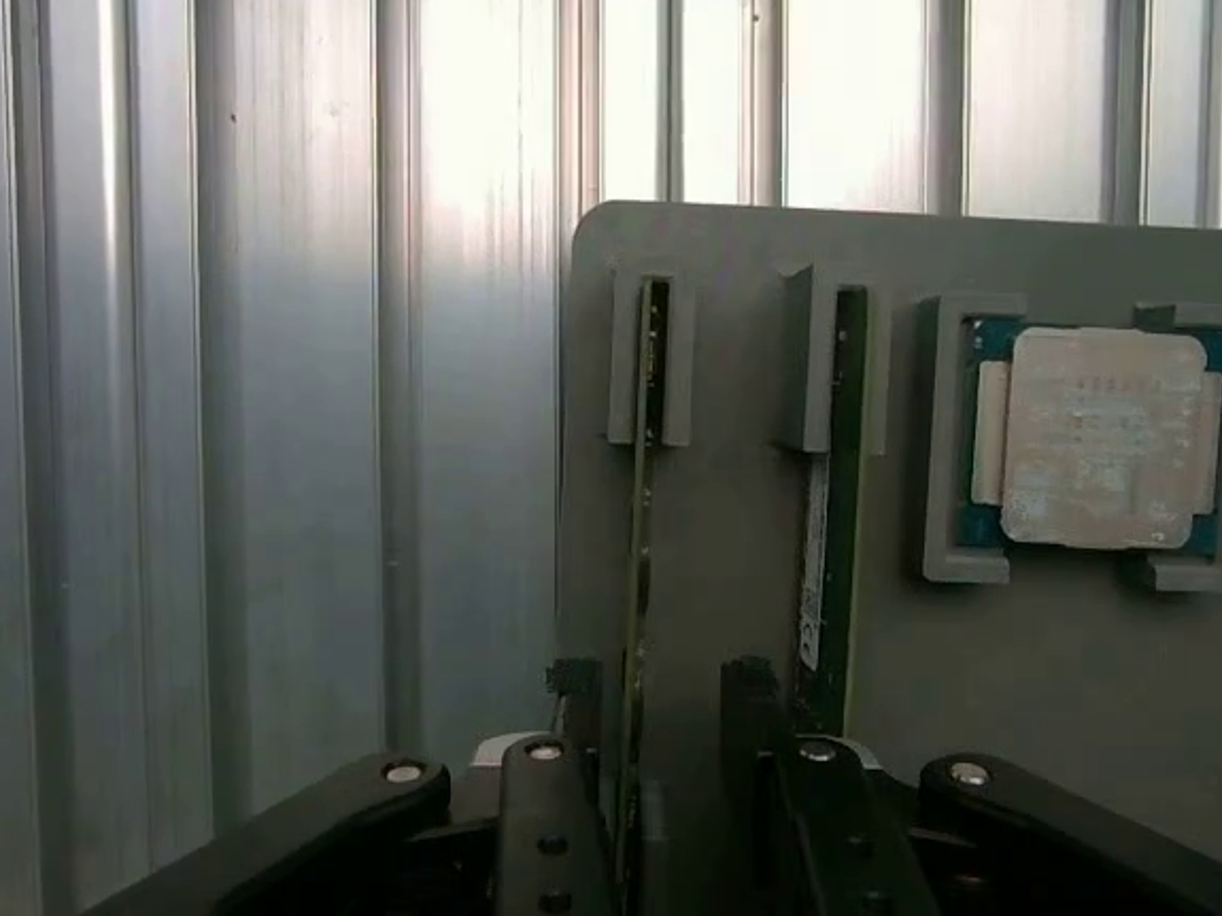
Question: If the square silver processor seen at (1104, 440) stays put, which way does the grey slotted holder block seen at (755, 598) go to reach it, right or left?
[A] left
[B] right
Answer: [B]

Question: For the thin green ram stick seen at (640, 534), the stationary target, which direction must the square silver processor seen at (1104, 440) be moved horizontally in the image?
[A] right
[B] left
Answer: [B]

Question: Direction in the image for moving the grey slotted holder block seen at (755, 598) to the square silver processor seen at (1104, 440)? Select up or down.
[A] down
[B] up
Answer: [B]

